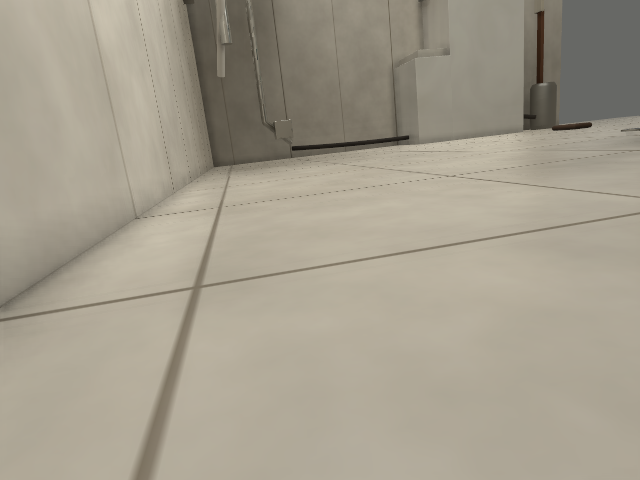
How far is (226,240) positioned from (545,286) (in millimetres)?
211

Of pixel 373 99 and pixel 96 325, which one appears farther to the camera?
pixel 373 99

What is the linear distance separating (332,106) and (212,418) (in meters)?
2.181

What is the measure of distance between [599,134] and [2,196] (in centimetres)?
130.8

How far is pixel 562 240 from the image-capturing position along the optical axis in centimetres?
20.5

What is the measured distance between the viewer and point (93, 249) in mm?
319

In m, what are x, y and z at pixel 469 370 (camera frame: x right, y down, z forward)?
(0.039, 0.034, 0.105)

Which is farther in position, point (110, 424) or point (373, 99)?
point (373, 99)

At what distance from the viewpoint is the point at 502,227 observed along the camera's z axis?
24.4cm

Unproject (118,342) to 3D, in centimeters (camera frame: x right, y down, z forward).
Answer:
(-7.3, 3.7, 14.6)

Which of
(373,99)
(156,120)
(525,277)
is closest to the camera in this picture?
(525,277)

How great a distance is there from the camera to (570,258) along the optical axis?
17.8 cm

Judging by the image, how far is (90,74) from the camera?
1.263 feet

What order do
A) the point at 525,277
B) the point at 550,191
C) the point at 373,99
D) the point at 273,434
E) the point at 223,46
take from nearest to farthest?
the point at 273,434, the point at 525,277, the point at 550,191, the point at 223,46, the point at 373,99

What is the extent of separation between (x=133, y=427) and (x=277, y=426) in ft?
0.118

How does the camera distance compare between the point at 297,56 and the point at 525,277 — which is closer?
the point at 525,277

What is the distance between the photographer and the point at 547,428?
0.083 m

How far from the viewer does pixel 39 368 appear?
133 mm

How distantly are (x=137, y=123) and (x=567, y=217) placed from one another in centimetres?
51.8

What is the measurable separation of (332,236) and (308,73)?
2.007 m

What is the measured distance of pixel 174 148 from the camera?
84.3 centimetres

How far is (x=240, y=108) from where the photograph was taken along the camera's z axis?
6.737 ft

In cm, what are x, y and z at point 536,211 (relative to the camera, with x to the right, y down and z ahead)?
(14.8, -1.9, 27.6)
